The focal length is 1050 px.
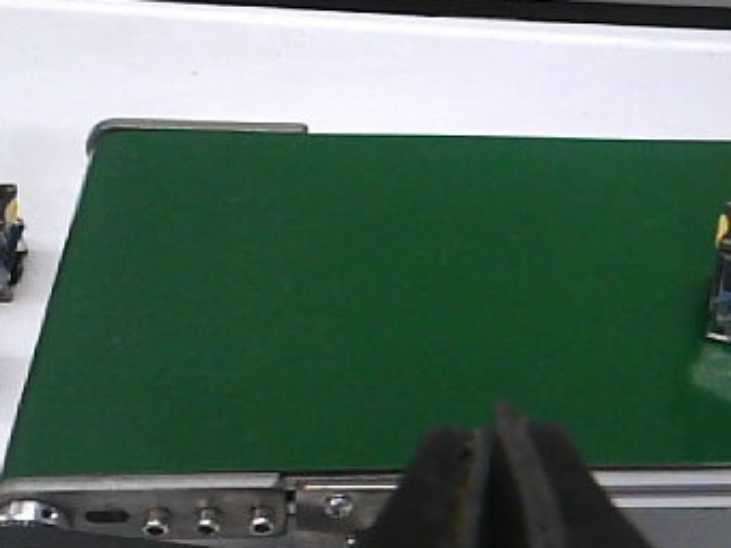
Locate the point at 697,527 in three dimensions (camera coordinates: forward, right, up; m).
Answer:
(0.327, 0.105, -0.080)

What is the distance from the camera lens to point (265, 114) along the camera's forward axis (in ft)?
1.70

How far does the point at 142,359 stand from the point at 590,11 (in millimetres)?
357

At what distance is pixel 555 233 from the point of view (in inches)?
14.48

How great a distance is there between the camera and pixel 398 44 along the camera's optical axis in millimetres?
559

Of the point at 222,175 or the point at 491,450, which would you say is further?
the point at 222,175

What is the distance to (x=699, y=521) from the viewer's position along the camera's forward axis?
32.3 cm

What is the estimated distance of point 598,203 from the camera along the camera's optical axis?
37.8cm

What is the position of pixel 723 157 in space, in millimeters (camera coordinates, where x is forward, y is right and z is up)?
(395, 138, 45)

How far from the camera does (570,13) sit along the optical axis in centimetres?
57.9

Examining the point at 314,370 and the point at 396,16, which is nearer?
the point at 314,370

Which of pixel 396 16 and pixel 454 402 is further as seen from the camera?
pixel 396 16

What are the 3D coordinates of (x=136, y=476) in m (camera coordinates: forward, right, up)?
(0.301, -0.062, -0.055)

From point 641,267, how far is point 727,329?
0.130 feet

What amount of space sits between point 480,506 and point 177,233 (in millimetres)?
280

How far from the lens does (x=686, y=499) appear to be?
0.31m

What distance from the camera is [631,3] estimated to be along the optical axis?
0.57m

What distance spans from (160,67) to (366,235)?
0.22 metres

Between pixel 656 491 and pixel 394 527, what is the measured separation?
0.773 feet

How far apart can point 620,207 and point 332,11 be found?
0.26m

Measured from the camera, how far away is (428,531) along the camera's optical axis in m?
0.09

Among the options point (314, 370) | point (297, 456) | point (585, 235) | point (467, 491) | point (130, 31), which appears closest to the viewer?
point (467, 491)

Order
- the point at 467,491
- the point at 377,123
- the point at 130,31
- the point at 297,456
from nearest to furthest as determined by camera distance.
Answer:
the point at 467,491, the point at 297,456, the point at 377,123, the point at 130,31
